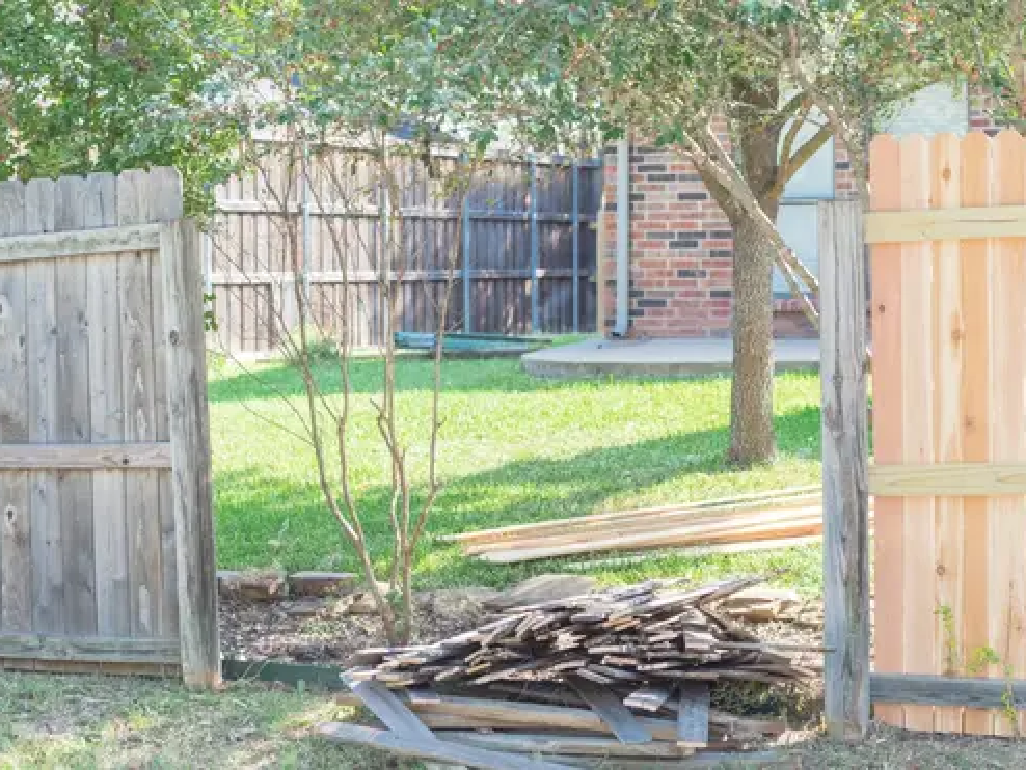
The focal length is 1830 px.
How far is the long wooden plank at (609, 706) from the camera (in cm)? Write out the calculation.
Edges: (580, 678), (640, 744)
Real size ~ 27.7 cm
Apparent size = sqrt((640 - 580)**2 + (744 - 678)**2) = 89 px
Distance from the camera = focal length * real size / apparent size = 1830 * 27.7 / 89 = 569.6 cm
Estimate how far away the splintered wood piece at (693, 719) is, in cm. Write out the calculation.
Edges: (694, 683), (691, 748)
Real size ~ 19.8 cm
Apparent size = sqrt((694 - 691)**2 + (748 - 683)**2) = 65 px
Distance from the camera = focal length * real size / apparent size = 1830 * 19.8 / 65 = 557.4 cm
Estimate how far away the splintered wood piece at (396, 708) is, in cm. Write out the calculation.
Edges: (349, 684), (436, 738)
Real size ~ 32.6 cm
Apparent size = sqrt((436 - 349)**2 + (738 - 684)**2) = 102 px
Distance from the camera = focal length * real size / apparent size = 1830 * 32.6 / 102 = 584.9 cm
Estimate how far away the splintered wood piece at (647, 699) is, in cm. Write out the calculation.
Edges: (622, 702), (672, 690)
Real size ~ 15.4 cm
Apparent size = sqrt((672 - 622)**2 + (702 - 690)**2) = 51 px
Distance from the camera = focal length * real size / apparent size = 1830 * 15.4 / 51 = 552.6 cm
